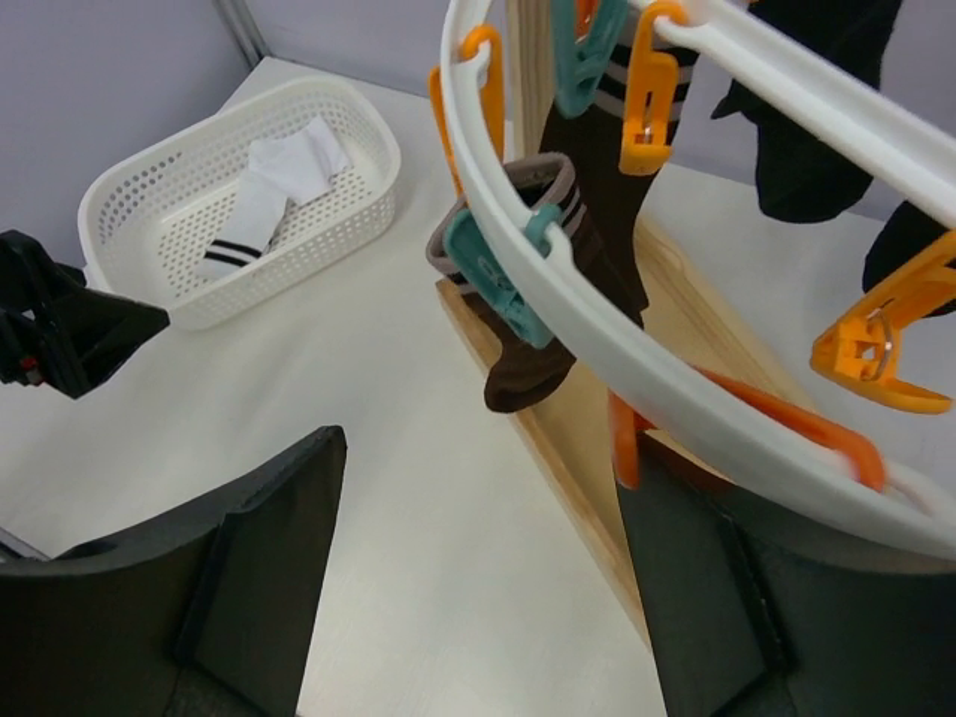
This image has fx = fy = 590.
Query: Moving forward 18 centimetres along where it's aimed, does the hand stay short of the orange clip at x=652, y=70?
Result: No
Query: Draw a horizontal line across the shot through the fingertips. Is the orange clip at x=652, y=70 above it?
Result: Yes.
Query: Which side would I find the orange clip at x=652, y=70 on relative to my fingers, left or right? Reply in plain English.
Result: Pretty sure it's right.
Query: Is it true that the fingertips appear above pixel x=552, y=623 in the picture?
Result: Yes.
